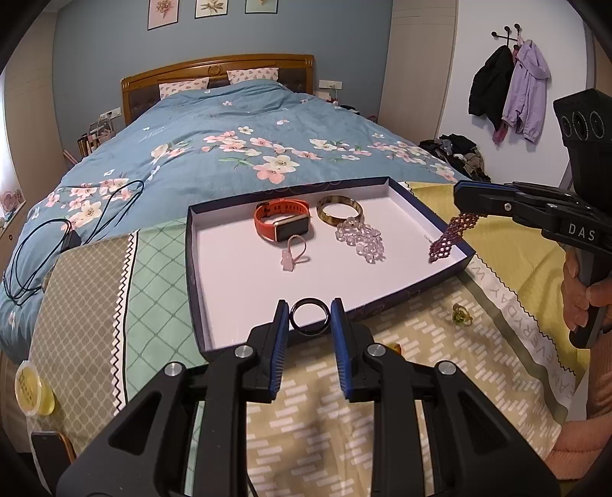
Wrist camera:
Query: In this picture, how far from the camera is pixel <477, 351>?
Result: 17.0 centimetres.
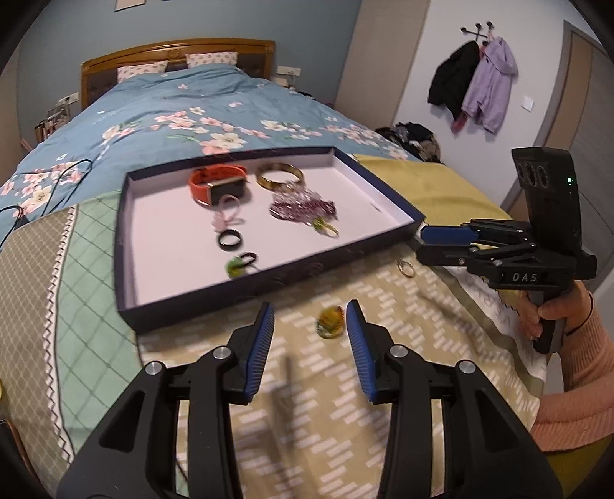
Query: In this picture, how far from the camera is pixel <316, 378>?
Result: 13.5 centimetres.
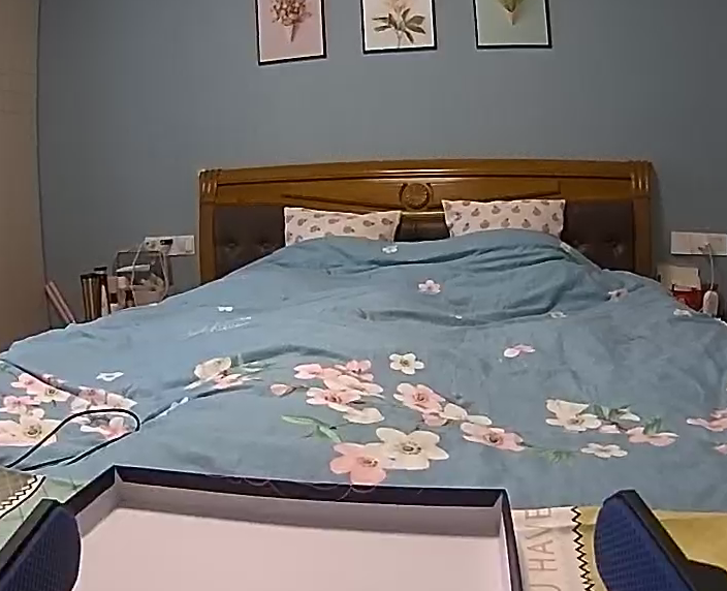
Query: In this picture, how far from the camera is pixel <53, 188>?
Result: 286.0 centimetres.
